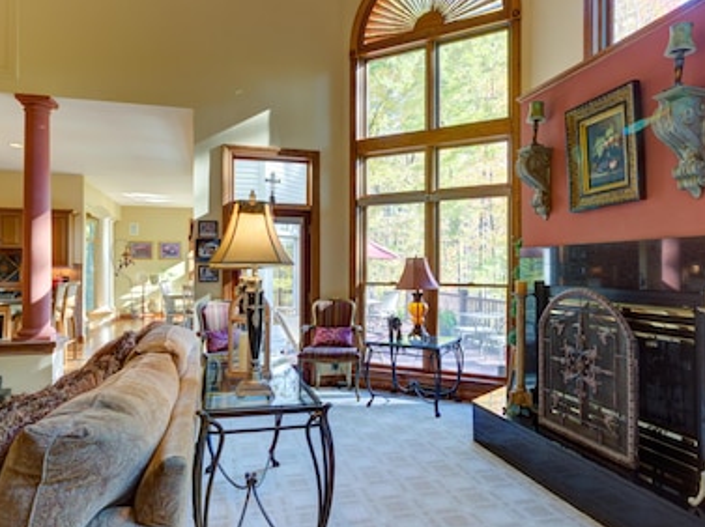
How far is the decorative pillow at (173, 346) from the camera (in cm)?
289.1
